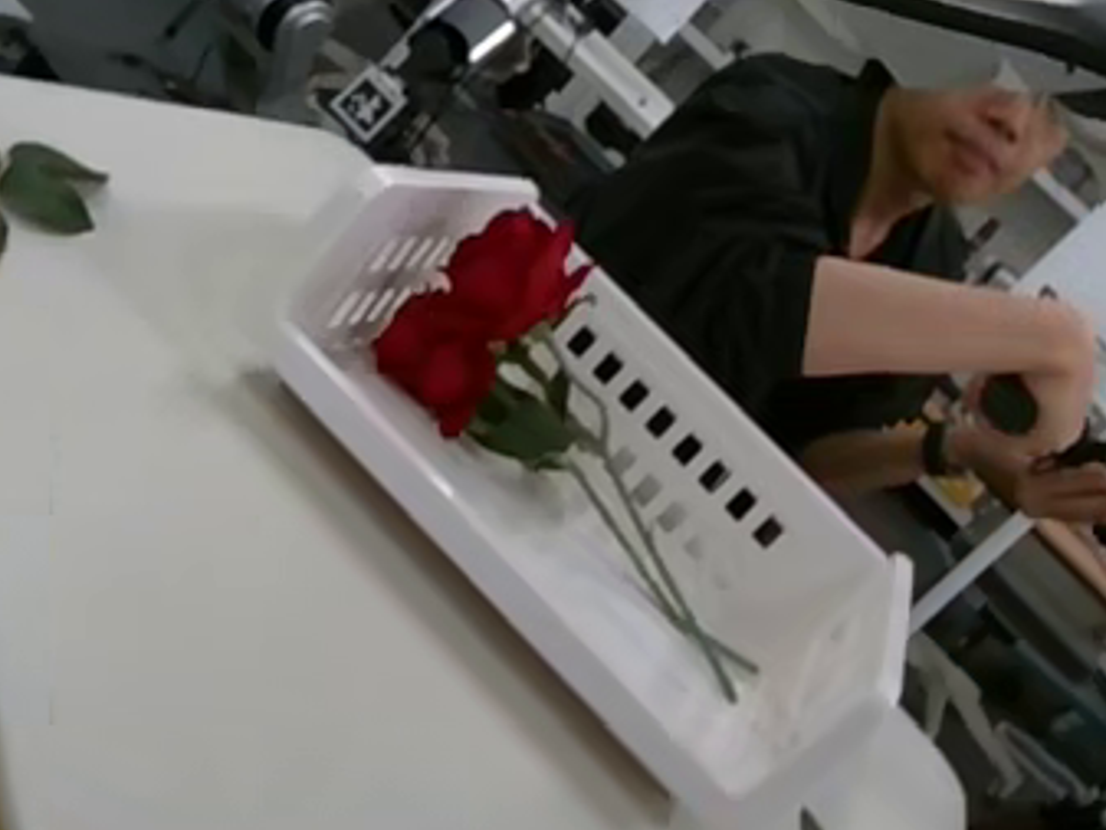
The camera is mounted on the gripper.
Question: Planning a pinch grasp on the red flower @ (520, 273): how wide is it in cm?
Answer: roughly 7.6 centimetres

